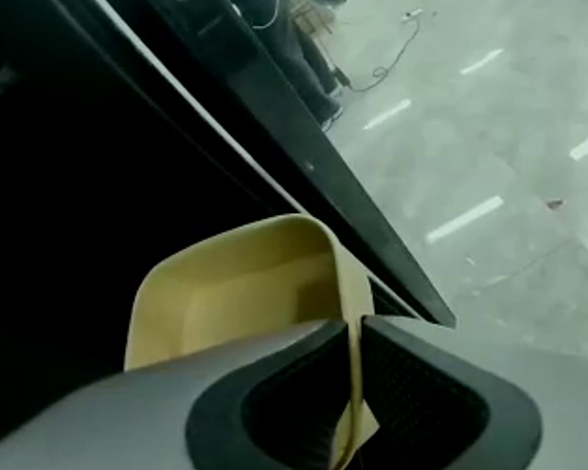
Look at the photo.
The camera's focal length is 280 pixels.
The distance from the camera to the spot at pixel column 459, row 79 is 1.052 meters.
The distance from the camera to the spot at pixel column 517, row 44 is 0.924 meters.
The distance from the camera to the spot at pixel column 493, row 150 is 0.806 meters.
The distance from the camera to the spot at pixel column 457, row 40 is 1.195 meters.
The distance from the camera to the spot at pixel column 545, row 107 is 0.729 meters.
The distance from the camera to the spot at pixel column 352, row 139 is 1.270 meters.
